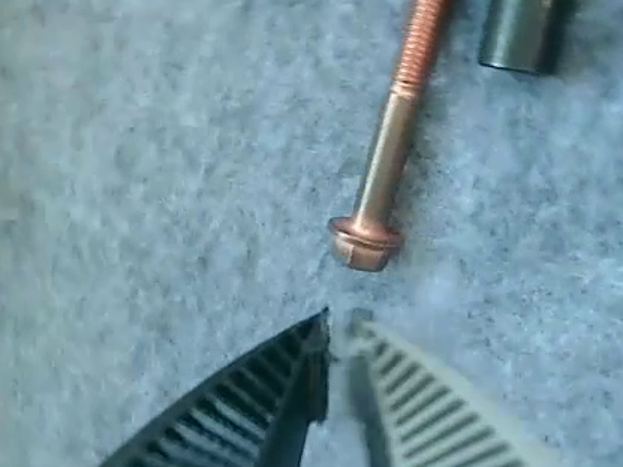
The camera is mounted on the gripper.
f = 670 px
- the grey tabletop at 54,87 camera depth: 0.228 m
- pixel 586,175 z-depth: 0.154 m
- farther target (pixel 210,14, pixel 472,440): pixel 210,14
- the copper bolt at 391,148-pixel 62,238 closer to camera: the copper bolt at 391,148
- pixel 169,249 depth from viewpoint: 0.219 m
- pixel 171,246 depth value: 0.219 m
- pixel 45,180 z-depth: 0.239 m
